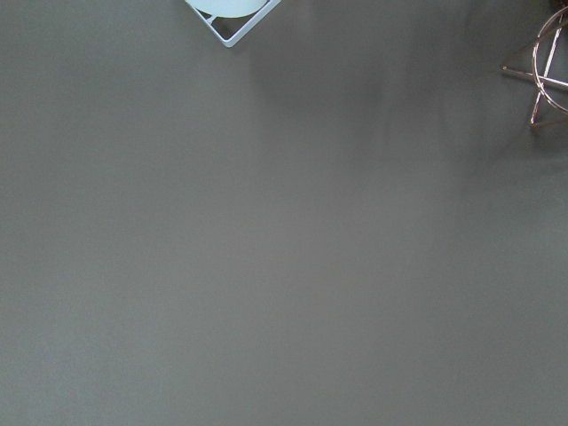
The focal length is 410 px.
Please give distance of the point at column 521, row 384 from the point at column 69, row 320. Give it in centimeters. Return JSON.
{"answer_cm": 43.2}
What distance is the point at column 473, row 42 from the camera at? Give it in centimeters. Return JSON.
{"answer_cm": 37.4}
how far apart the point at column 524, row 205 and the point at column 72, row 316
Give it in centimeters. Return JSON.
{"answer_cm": 43.8}
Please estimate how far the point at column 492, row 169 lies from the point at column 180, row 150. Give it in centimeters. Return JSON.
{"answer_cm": 28.8}
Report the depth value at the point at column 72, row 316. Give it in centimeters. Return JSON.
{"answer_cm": 39.5}
